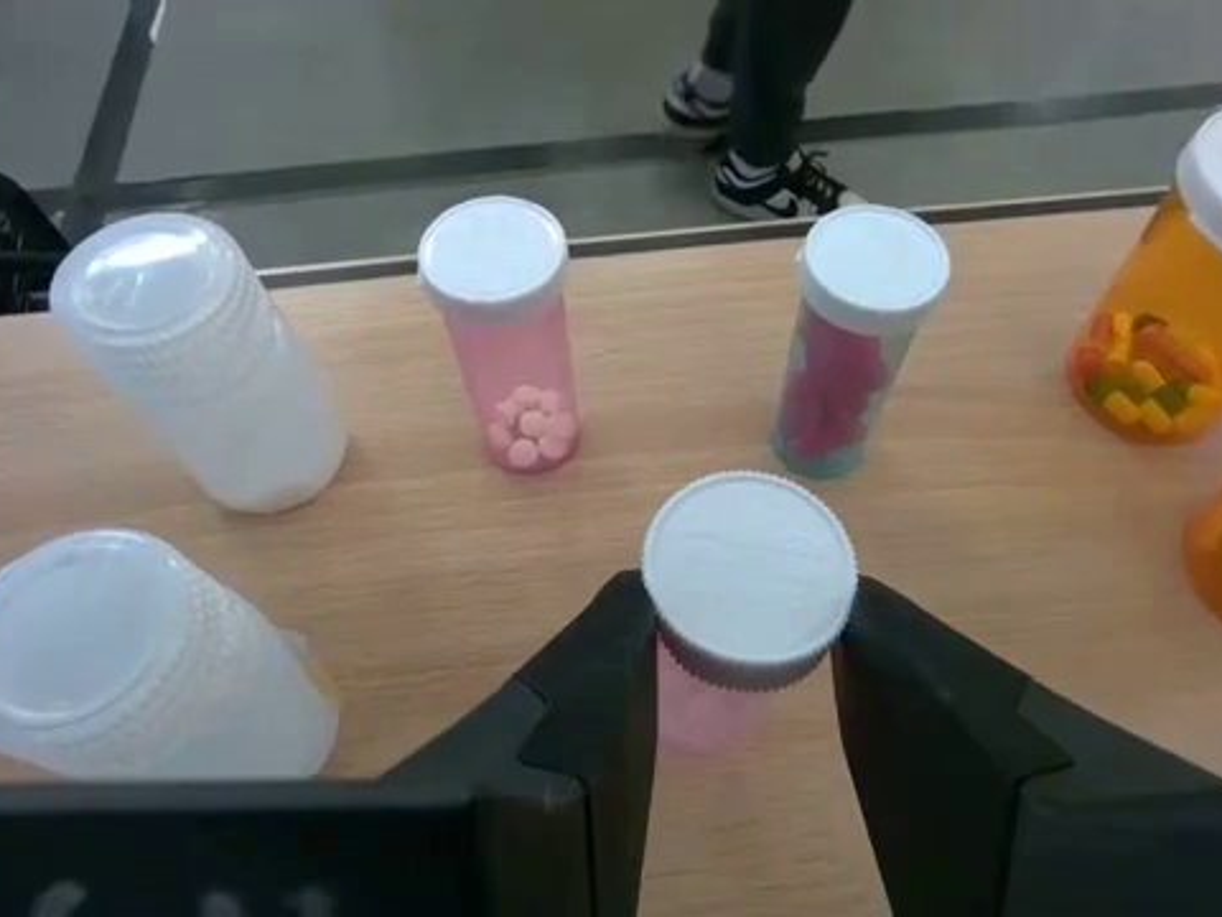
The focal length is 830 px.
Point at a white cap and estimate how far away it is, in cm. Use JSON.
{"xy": [747, 548], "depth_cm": 9.5}
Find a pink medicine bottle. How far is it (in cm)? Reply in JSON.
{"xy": [492, 255], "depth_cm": 14.3}
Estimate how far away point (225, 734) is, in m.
0.123
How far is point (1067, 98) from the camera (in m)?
1.666
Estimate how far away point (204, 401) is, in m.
0.151
